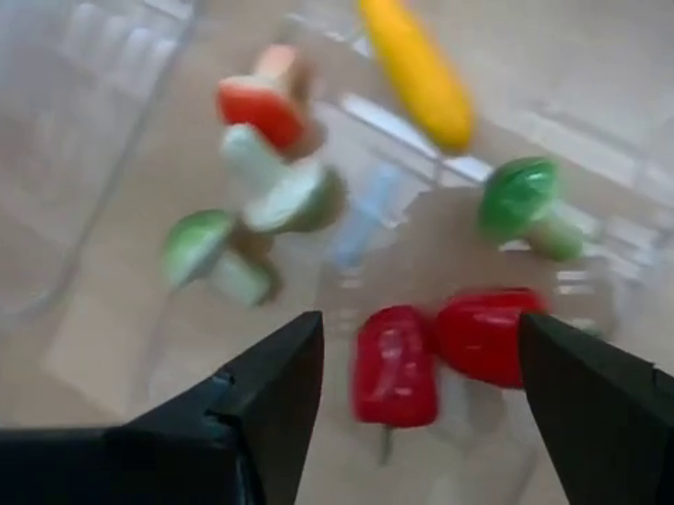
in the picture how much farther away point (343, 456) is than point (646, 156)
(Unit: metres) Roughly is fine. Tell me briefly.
Point (343, 456) is farther by 0.03 metres.
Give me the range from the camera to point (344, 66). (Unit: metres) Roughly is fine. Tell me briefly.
It's roughly 0.16 metres from the lens.
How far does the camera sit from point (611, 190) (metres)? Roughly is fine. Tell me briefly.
About 0.14 metres.
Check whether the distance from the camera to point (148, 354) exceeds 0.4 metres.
No.
